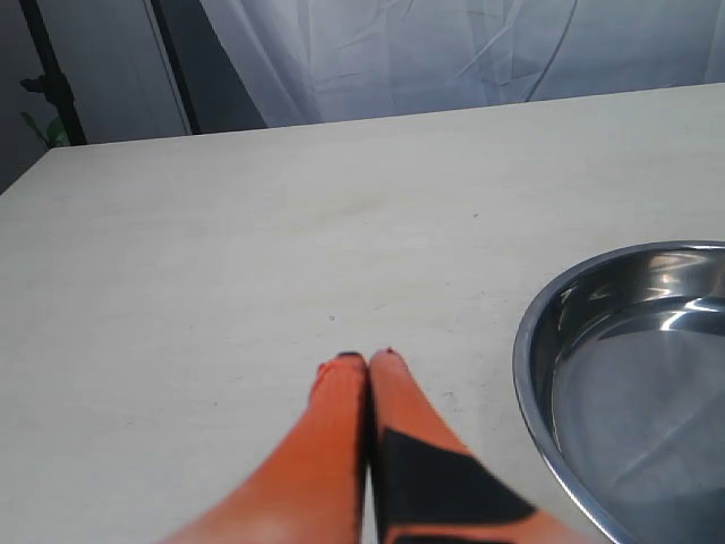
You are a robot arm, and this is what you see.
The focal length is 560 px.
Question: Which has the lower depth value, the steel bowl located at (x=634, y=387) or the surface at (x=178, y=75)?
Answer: the steel bowl located at (x=634, y=387)

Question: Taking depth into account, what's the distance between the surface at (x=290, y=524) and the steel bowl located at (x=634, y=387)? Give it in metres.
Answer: 0.319 metres

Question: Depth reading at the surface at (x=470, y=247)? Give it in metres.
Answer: 0.459 metres

